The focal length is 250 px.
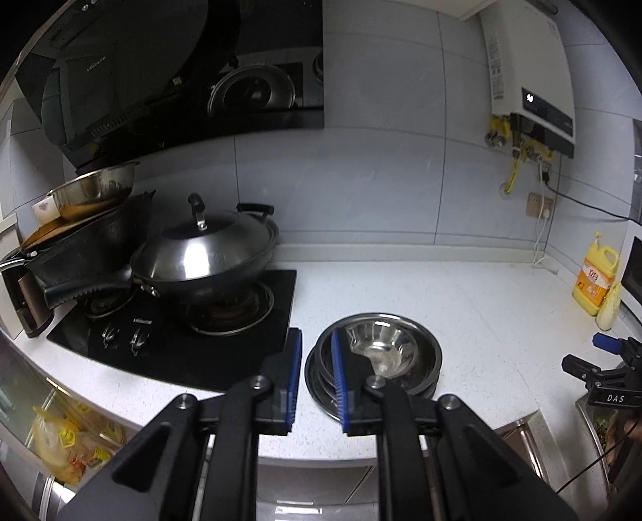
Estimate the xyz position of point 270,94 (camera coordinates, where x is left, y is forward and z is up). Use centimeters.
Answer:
(11.3, 45.9, 40.8)

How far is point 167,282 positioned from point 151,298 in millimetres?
294

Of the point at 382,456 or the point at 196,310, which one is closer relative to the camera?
the point at 382,456

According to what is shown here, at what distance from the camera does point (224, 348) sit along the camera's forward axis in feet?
1.314

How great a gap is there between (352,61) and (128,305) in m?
0.855

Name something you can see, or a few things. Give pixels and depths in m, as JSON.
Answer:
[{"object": "lidded wok", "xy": [209, 257], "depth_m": 0.363}, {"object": "black gas stove", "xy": [169, 341], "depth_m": 0.403}]

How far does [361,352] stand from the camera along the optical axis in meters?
0.367

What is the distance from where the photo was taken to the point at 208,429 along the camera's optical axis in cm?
6.5

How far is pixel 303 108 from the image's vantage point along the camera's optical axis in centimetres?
47.8

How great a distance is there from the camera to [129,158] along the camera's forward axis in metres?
0.509

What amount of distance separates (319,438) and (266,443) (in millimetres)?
69

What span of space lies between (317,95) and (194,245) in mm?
423

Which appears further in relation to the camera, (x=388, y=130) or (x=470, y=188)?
(x=470, y=188)

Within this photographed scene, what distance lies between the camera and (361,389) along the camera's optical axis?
79mm

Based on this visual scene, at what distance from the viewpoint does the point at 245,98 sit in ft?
1.514

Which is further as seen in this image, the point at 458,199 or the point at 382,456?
the point at 458,199

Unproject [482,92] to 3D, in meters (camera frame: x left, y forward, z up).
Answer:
(-0.485, 0.462, 0.526)

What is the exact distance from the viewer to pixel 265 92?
0.456m
